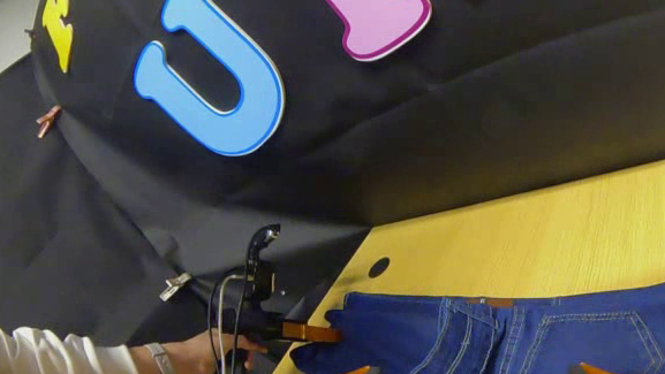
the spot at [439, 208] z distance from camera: 61.2 cm
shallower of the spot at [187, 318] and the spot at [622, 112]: The spot at [622, 112]
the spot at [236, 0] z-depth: 44.1 cm
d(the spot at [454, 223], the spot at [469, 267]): 12.0 cm
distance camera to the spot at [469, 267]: 49.7 cm
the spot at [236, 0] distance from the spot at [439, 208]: 49.8 cm
